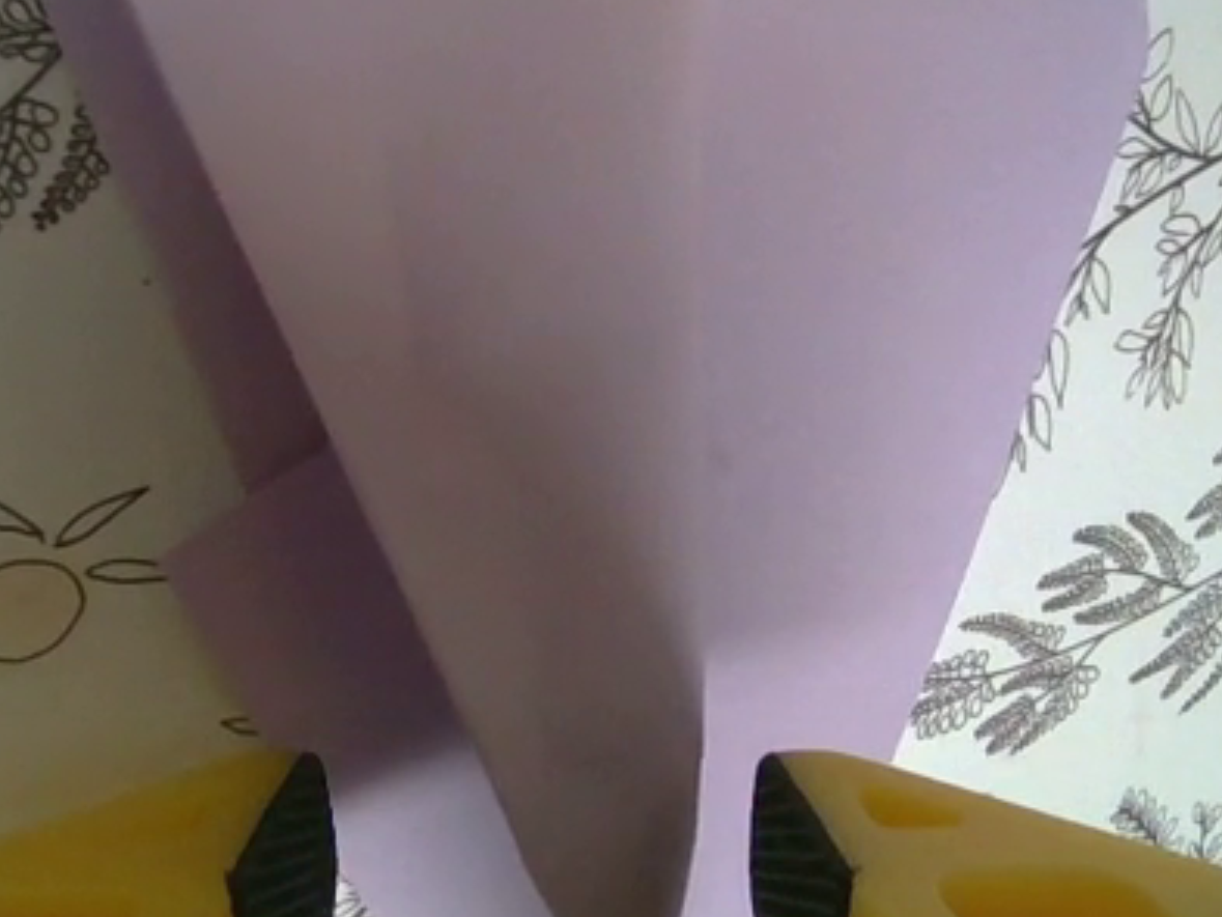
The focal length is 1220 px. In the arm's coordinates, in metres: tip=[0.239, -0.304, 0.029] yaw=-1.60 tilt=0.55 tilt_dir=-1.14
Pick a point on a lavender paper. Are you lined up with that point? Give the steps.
Lavender paper: pixel (604, 299)
Going straight down, the gripper lands at: (497, 759)
Gap right in the picture ≈ 0.013 m
Gap up in the picture ≈ 0.037 m
Picture right, in the arm's axes = (cos(yaw), sin(yaw)) = (cos(-1.60), sin(-1.60)) = (-0.029, -1.000)
Picture up, in the arm's axes = (-sin(yaw), cos(yaw)) = (1.000, -0.029)
Move = gap right · picture right + gap up · picture up = 0.013 · (-0.029, -1.000) + 0.037 · (1.000, -0.029) = (0.037, -0.014) m
New position = tip + move = (0.239, -0.304) + (0.037, -0.014) = (0.276, -0.318) m
Distance to move = √(0.037² + (-0.014)²) = 0.040 m
Lined up (within 0.02 m)? 0.040 ≥ 0.02, so no
